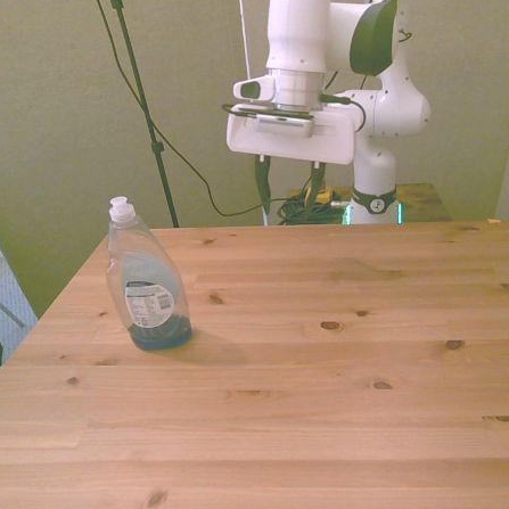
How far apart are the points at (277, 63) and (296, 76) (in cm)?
3.3
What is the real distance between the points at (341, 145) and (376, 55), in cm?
13.8
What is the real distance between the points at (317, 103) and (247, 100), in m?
0.101
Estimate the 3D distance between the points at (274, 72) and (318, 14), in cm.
9.2
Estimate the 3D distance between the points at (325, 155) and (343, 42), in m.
0.163
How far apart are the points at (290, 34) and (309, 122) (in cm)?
11.9
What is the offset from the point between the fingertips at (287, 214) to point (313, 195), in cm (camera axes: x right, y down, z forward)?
4.3, -2.7, -3.3
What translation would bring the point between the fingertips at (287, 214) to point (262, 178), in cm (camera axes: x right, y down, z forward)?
-3.8, -5.5, -2.8
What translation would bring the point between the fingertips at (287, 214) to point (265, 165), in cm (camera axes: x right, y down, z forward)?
-3.2, -7.3, -3.8
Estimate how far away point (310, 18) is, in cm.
58.2
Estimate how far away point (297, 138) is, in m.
0.667
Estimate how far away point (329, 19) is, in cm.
60.8
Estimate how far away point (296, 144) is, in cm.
67.1
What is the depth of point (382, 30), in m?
0.634
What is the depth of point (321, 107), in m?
0.667
